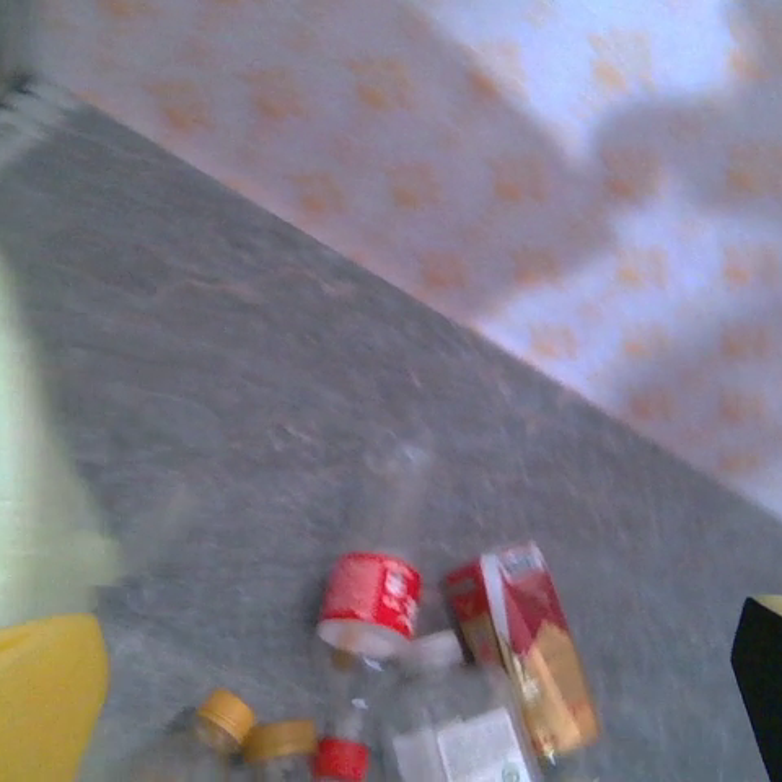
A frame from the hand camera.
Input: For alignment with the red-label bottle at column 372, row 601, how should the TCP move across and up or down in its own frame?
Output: 1.1 in to the left, 8.7 in down
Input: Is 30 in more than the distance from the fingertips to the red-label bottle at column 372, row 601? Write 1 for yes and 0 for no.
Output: 1
